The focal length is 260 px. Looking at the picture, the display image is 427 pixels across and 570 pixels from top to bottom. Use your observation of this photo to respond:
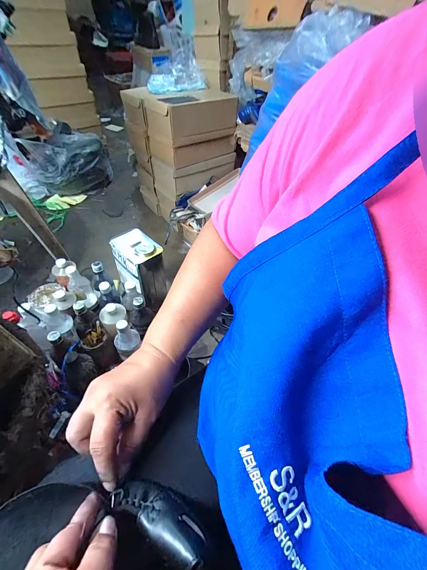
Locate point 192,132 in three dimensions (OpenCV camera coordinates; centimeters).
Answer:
(-7.7, -56.1, 96.4)

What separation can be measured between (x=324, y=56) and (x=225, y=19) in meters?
0.597

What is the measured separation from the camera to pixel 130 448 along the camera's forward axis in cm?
25.0

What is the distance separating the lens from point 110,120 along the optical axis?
2.104m

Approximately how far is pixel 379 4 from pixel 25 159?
1408 mm

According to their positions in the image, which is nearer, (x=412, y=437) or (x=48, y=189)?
(x=412, y=437)

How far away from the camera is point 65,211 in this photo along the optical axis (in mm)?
1281

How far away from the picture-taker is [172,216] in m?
1.083

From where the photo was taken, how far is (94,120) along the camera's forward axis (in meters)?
1.616

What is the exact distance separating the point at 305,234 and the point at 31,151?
1499 mm

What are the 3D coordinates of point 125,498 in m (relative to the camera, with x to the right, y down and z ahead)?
(-0.079, 0.192, 0.236)

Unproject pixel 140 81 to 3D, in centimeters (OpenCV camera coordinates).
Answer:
(-61.8, -171.7, 221.5)

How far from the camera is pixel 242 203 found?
28.5 centimetres

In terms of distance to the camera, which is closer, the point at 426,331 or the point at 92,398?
the point at 426,331

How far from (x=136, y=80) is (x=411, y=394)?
2.862 m

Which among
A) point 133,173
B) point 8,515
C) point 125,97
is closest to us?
point 8,515

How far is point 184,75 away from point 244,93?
1.054ft

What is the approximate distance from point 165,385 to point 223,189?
101.1 centimetres

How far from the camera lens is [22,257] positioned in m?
1.051

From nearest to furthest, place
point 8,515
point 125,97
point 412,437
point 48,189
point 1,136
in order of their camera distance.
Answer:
point 412,437
point 8,515
point 1,136
point 125,97
point 48,189

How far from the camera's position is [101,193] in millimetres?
1425

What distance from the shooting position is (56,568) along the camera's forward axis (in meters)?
0.170
